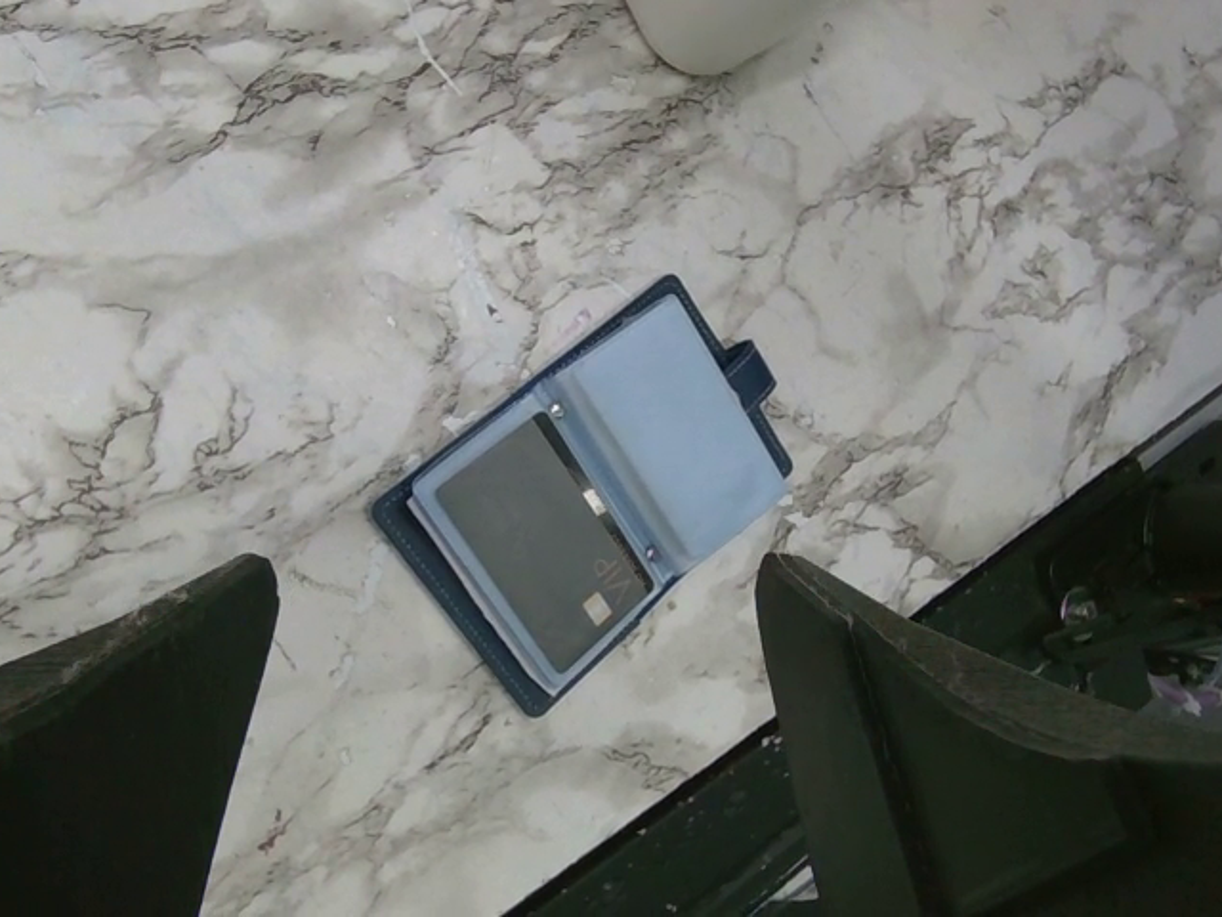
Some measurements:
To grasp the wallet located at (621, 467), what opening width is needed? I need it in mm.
I'd put it at 101 mm.
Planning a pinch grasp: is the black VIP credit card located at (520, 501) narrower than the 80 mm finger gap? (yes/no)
yes
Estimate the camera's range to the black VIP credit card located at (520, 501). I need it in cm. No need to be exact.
Close to 30 cm.
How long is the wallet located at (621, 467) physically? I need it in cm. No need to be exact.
Best guess, 16 cm.
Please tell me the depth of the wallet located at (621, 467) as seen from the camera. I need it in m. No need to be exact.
Estimated at 0.32 m.
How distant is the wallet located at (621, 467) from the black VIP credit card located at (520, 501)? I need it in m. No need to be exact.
I get 0.04 m.
